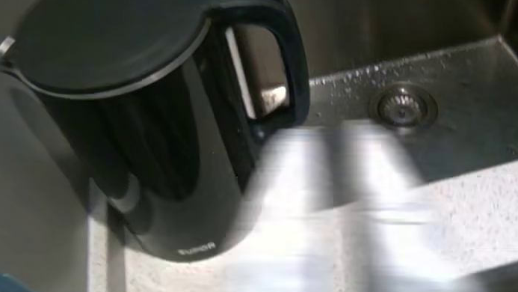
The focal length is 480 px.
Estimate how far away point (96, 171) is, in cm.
35.7
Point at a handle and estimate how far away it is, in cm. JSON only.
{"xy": [247, 3], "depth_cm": 32.8}
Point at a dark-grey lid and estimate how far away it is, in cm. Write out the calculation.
Pixel: (111, 27)
Edges: (8, 54), (204, 5)
Size in pixels = sqrt((204 - 8)**2 + (54 - 5)**2) = 202 px
Physical size ~ 12.8 cm
Depth = focal length * physical size / size in pixels = 480 * 12.8 / 202 = 30.4 cm
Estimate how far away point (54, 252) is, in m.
0.359
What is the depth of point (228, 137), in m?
0.379
